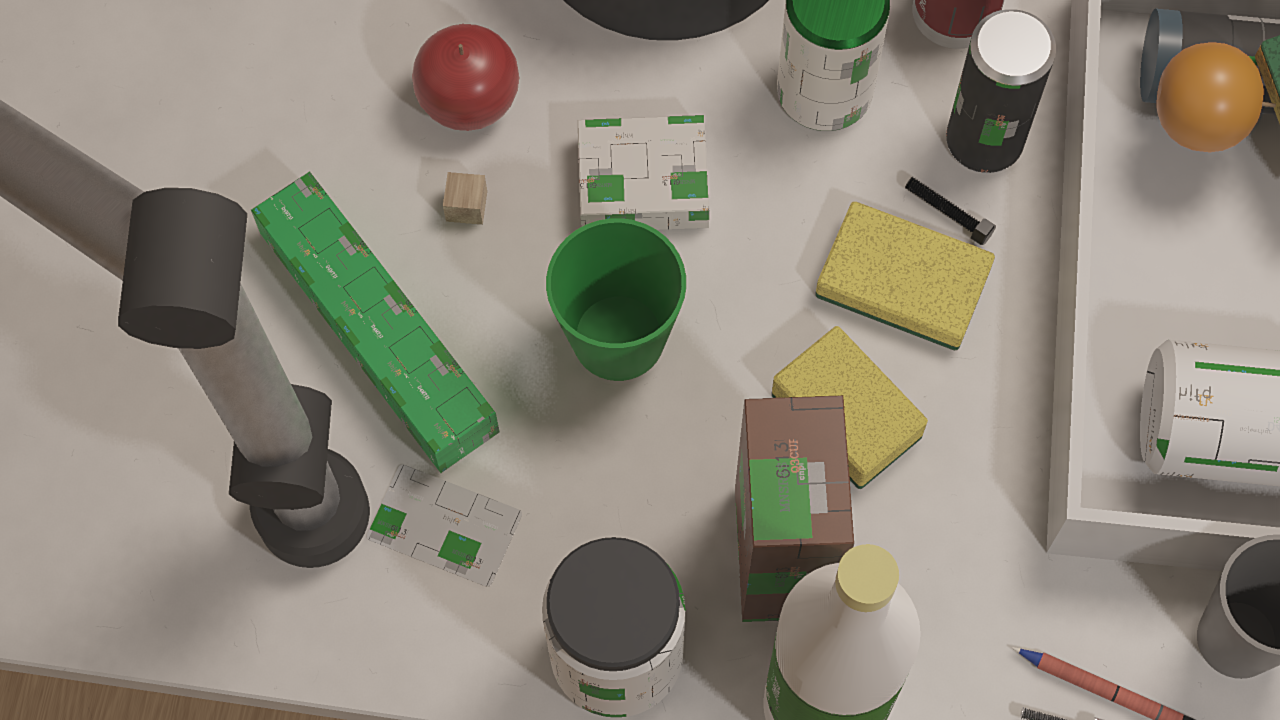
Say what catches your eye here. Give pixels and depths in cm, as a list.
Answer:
- box (644, 171): 146.8 cm
- bottle (843, 642): 114.9 cm

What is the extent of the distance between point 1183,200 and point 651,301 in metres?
0.363

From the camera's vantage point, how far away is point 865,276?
4.743ft

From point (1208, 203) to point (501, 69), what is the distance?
1.568ft

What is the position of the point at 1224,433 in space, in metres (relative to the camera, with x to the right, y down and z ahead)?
(0.353, 0.044, 1.349)

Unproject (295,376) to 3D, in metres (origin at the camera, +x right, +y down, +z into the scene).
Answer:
(-0.224, 0.011, 1.450)

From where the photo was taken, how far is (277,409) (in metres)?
1.193

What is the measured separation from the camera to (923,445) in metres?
1.430

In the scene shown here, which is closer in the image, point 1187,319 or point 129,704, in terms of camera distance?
point 1187,319

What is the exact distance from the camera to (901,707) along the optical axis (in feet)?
4.494

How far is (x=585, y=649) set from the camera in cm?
125.2

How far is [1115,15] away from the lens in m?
1.537

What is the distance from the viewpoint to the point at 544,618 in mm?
1278

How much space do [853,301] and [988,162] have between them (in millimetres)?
135

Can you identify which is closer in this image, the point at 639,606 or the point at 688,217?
the point at 639,606

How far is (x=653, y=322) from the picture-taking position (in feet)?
4.781

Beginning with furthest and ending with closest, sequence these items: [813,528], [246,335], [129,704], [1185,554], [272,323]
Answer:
[129,704]
[272,323]
[1185,554]
[813,528]
[246,335]

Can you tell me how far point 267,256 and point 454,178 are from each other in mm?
135
